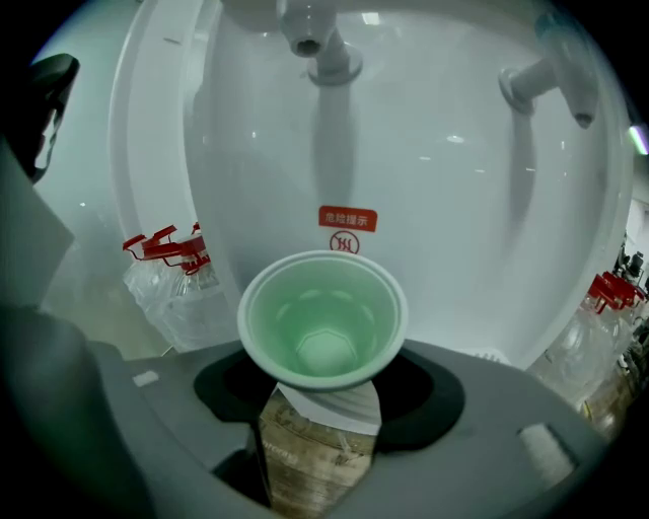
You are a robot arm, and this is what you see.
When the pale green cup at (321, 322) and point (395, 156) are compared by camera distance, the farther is the pale green cup at (321, 322).
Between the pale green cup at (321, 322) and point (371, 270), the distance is 4.9cm.
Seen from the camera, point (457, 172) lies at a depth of 6.2cm.
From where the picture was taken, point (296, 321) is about 9.4cm away.
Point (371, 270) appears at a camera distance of 7.7cm.
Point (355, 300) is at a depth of 8.6cm.
